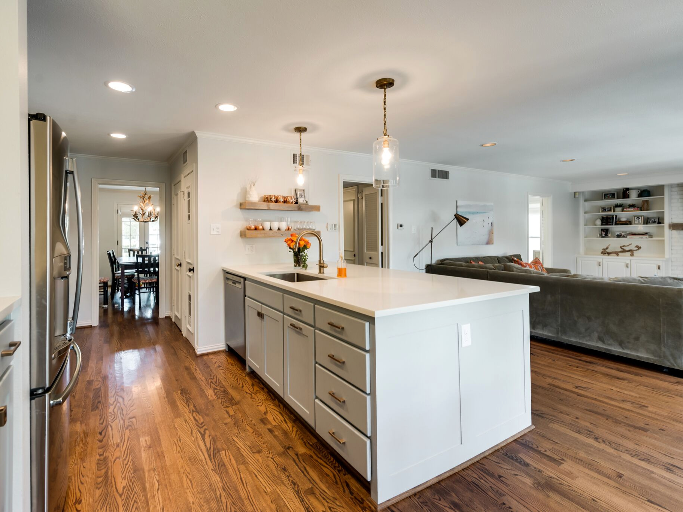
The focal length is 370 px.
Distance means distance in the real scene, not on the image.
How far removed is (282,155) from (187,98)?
1.55 meters

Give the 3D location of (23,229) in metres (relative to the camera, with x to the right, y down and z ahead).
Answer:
(-1.06, -0.09, 1.18)

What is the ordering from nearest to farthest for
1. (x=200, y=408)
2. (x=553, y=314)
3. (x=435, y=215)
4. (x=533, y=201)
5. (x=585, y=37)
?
(x=585, y=37), (x=200, y=408), (x=553, y=314), (x=435, y=215), (x=533, y=201)

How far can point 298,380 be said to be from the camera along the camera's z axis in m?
2.22

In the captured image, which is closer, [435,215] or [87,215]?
[87,215]

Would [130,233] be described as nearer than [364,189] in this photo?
No

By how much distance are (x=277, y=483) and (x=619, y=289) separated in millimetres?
3322

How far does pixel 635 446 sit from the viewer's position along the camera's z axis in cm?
208

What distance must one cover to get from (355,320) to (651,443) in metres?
1.88

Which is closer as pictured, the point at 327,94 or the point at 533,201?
the point at 327,94

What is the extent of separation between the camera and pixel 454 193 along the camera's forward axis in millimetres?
5996

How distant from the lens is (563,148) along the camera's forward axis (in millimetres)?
4829

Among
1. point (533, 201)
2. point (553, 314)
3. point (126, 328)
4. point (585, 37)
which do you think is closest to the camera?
point (585, 37)

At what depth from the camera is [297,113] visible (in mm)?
3208

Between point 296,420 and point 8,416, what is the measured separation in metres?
1.58

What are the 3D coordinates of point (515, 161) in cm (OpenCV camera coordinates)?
(262, -142, 562)

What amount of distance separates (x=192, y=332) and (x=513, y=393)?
317cm

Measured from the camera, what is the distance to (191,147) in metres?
3.94

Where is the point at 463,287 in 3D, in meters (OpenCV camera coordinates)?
(0.71, 0.18, 2.17)

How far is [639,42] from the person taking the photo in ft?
7.13

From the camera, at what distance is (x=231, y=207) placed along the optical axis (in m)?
3.93

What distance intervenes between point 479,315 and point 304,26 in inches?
69.5

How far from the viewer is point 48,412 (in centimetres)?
133
